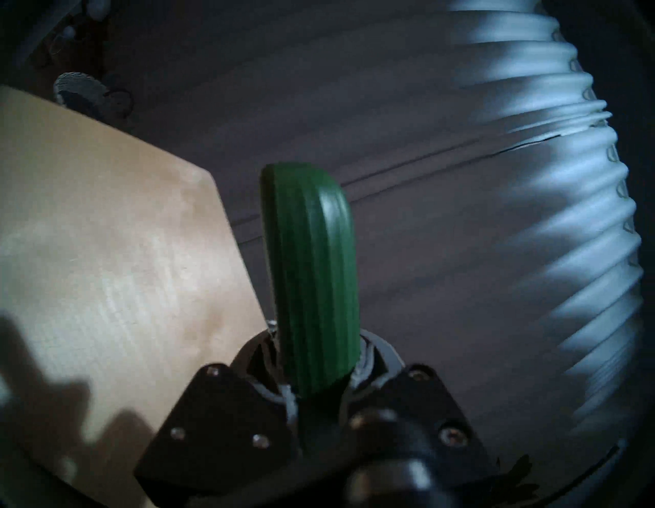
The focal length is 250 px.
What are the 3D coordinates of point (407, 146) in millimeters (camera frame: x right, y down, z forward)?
(364, -460, 1038)

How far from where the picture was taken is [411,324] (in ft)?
3.701

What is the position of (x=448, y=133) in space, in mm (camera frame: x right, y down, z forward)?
(554, -526, 1029)

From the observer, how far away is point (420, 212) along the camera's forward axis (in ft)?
3.572

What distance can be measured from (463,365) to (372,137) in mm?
1138

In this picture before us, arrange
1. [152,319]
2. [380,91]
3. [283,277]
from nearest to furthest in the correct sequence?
[283,277], [152,319], [380,91]

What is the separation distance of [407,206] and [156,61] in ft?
4.773

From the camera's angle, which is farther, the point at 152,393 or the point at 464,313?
the point at 464,313

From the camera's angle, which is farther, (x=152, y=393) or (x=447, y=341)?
(x=447, y=341)

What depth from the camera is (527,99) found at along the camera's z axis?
100.7 cm

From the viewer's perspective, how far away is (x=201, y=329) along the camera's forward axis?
29.0 cm

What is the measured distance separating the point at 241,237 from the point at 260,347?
1072 millimetres

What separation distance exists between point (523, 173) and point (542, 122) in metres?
0.301

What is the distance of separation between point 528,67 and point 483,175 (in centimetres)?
69.4

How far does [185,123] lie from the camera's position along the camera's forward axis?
3.490 ft

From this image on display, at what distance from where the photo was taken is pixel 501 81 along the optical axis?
1.003m

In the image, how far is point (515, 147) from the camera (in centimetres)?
104.6

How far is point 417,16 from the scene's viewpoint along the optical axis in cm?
98.5

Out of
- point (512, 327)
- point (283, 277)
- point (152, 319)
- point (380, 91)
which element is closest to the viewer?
point (283, 277)

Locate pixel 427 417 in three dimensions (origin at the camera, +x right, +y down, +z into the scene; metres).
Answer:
(0.028, 0.044, 0.061)

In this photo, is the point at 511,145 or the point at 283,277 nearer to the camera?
the point at 283,277

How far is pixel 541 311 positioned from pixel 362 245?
3.252ft

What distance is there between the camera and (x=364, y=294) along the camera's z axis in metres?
1.129
